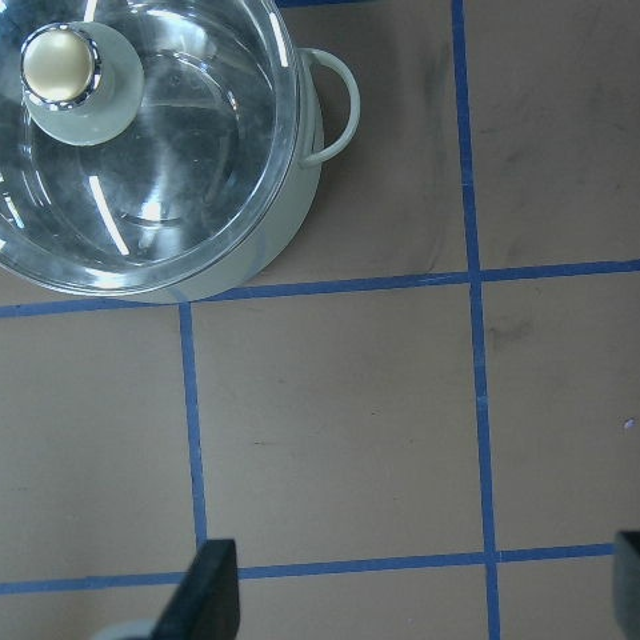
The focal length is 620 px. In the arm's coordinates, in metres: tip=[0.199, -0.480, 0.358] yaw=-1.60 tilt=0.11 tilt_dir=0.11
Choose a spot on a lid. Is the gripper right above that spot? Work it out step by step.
Lid: at (112, 187)
Where the gripper would land: (397, 396)
Error right in the picture ≈ -0.204 m
Error up in the picture ≈ 0.161 m
Picture right, in the arm's axes = (cos(yaw), sin(yaw)) = (cos(-1.60), sin(-1.60)) = (-0.029, -1.000)
Picture up, in the arm's axes = (-sin(yaw), cos(yaw)) = (1.000, -0.029)
Move = error right × picture right + error up × picture up = -0.204 × (-0.029, -1.000) + 0.161 × (1.000, -0.029) = (0.167, 0.199) m
New position = tip + move = (0.199, -0.480) + (0.167, 0.199) = (0.366, -0.281) m
Distance to move = √(0.167² + 0.199²) = 0.260 m
Lined up (within 0.02 m)? 0.260 ≥ 0.02, so no
